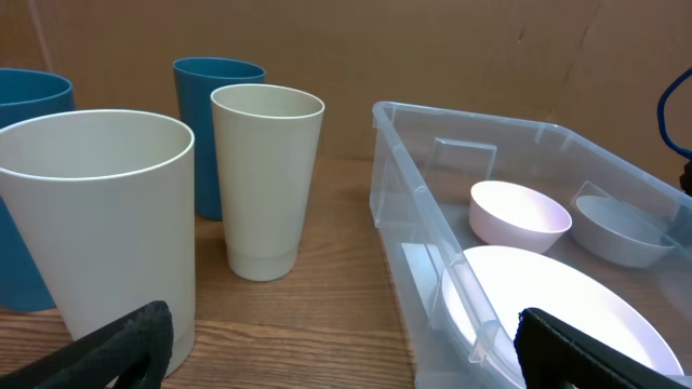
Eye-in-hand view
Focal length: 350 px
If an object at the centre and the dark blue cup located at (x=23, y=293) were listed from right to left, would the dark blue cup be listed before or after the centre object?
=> After
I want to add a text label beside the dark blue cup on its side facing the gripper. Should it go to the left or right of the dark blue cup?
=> Right
